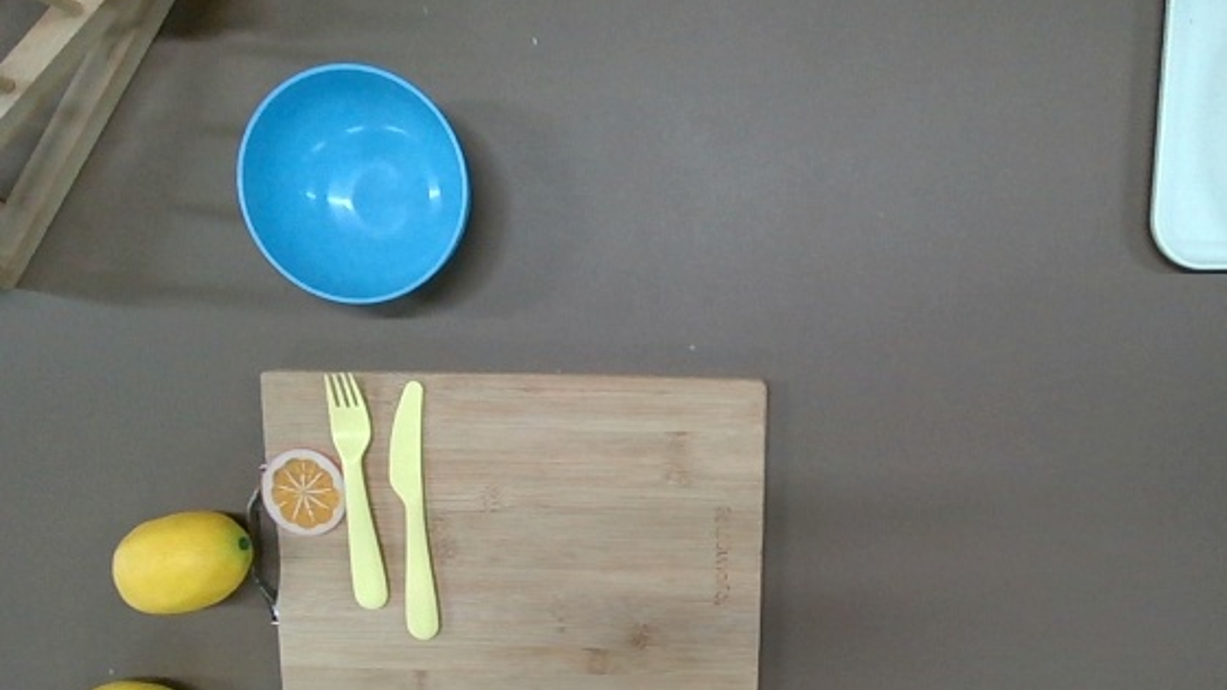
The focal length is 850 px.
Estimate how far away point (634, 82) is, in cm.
53.0
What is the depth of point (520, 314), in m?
0.554
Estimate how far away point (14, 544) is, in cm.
58.1
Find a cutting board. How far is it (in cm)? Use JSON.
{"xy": [520, 548], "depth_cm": 56.6}
